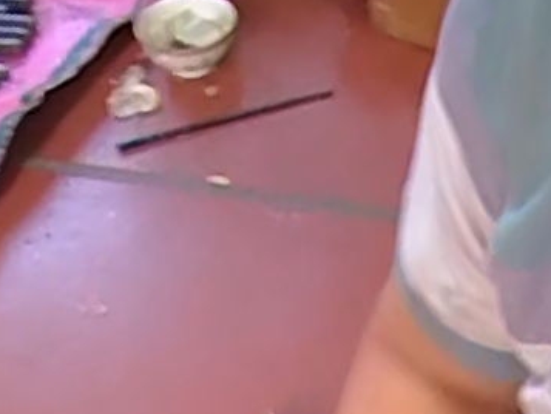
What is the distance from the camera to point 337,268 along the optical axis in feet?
3.082

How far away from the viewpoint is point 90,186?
969 mm

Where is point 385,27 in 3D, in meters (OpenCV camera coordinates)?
(0.118, -0.195, 1.091)

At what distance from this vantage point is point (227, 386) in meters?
0.875

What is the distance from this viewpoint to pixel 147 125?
40.73 inches

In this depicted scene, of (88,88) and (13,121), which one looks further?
(88,88)

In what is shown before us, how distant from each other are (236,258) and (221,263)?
17 mm

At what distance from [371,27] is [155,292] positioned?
0.396 m

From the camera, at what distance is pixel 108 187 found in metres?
0.965

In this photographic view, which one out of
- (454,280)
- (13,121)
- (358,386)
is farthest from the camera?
(13,121)

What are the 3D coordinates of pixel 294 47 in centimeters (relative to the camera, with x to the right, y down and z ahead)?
(2.1, -18.2, 114.2)

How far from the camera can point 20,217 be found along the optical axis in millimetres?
931

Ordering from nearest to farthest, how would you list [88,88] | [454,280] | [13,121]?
[454,280] → [13,121] → [88,88]

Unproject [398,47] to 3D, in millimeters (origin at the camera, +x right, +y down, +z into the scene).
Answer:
(132, -171, 1080)

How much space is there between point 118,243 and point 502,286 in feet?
2.135

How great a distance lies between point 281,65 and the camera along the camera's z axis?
112.4cm

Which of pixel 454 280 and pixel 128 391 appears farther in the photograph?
pixel 128 391

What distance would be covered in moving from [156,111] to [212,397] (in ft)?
1.068

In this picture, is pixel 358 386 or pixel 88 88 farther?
pixel 88 88

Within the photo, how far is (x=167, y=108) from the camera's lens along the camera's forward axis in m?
1.053

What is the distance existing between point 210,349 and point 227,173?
0.595 feet

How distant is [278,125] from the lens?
3.283ft

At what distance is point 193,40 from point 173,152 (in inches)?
4.50
